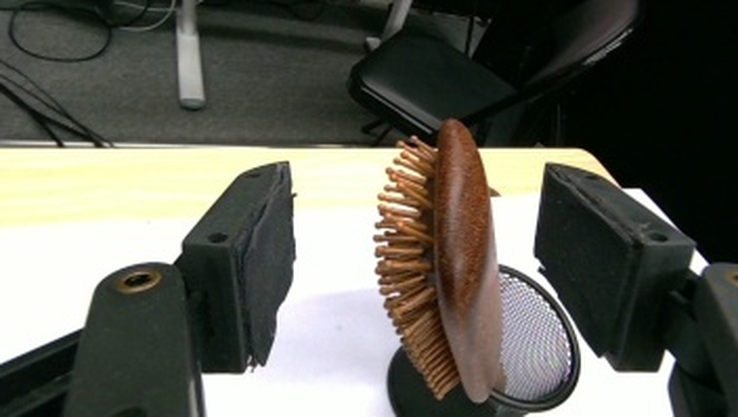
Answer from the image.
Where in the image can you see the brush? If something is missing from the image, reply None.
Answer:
(458, 260)
